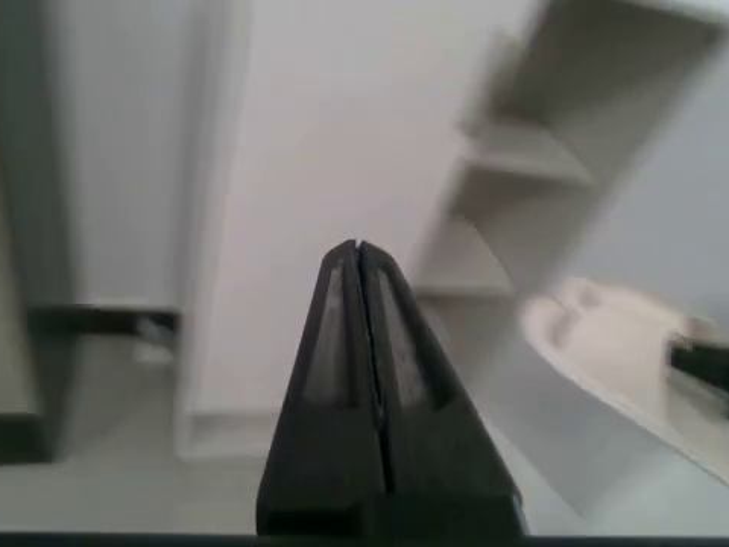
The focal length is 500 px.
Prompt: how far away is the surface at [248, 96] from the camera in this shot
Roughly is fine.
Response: About 0.40 meters

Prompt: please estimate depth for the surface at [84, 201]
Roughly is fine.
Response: About 0.65 meters

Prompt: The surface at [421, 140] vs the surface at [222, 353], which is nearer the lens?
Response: The surface at [421, 140]

